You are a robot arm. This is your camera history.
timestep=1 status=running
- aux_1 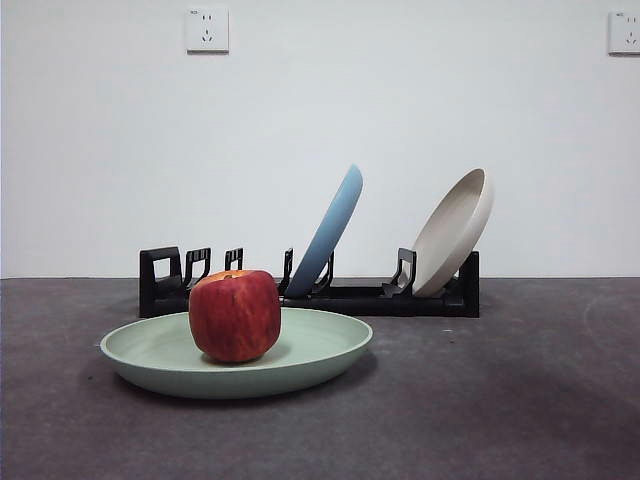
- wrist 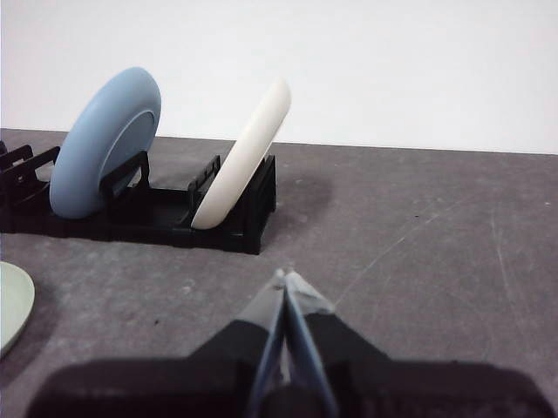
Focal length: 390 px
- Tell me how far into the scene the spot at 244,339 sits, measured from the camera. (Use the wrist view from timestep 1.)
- around 8.6 cm
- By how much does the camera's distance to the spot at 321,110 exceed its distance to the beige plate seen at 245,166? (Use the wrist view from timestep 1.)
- around 39.2 cm
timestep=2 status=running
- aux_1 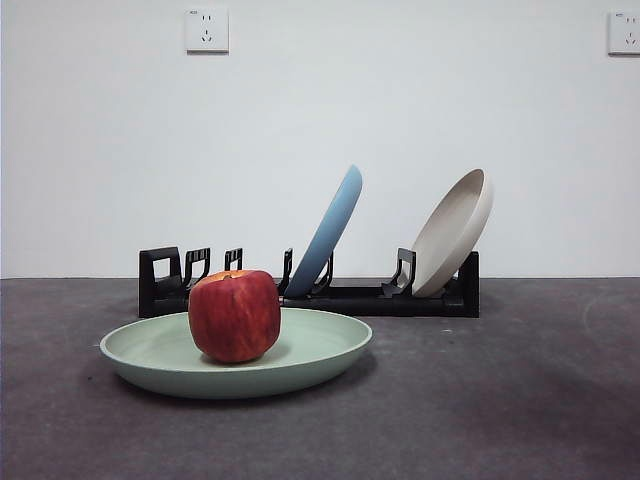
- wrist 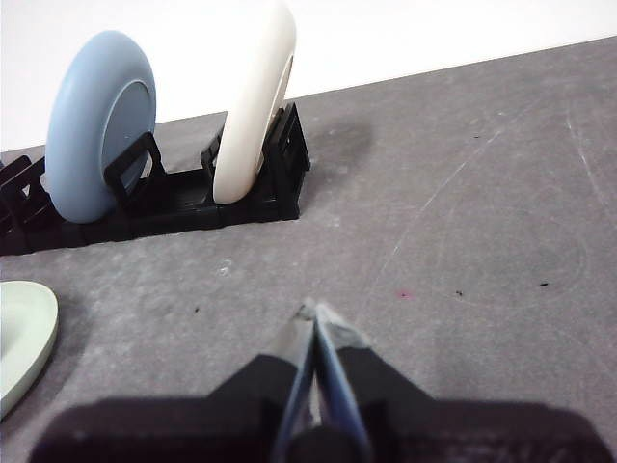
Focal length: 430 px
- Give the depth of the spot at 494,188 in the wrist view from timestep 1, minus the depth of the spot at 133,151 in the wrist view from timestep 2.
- 12.7 cm
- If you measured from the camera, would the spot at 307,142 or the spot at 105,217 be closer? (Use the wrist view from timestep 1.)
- the spot at 105,217
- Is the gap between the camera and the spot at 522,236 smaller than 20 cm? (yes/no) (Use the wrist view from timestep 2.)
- no
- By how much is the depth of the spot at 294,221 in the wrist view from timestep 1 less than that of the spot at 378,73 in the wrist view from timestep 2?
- 22.6 cm
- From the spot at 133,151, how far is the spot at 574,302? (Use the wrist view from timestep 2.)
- around 42.4 cm
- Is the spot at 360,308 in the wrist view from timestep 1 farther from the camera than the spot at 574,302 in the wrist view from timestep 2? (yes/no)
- yes
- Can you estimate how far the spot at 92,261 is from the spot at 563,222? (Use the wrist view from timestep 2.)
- around 42.3 cm
